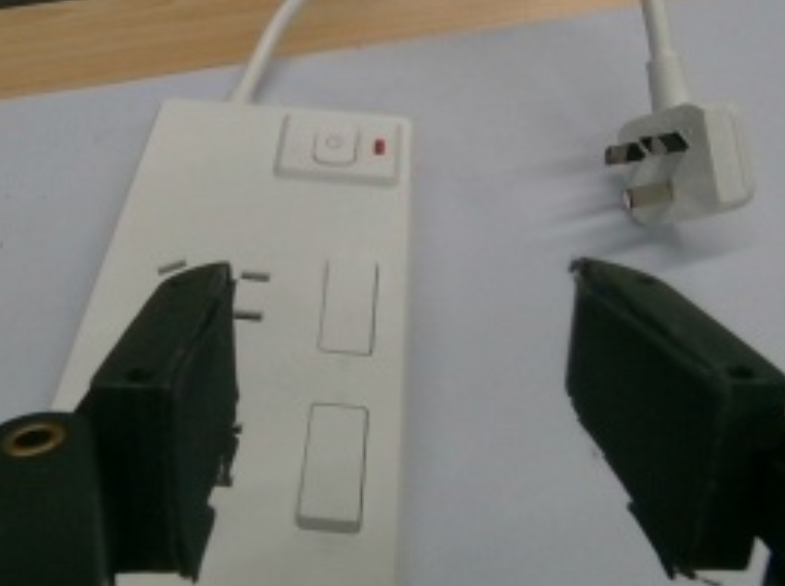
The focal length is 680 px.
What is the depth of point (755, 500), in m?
0.07
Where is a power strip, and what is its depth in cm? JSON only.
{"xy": [271, 187], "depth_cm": 20.7}
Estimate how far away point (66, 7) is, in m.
0.34
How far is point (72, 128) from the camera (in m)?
0.25
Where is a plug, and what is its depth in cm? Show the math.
Pixel: (681, 147)
Opposite edges: (664, 109), (695, 216)
Apparent size = √((695 − 664)² + (216 − 109)²) = 111 px
True size ≈ 3.5 cm
Distance from the camera = focal length × true size / apparent size = 680 × 3.5 / 111 = 21.4 cm
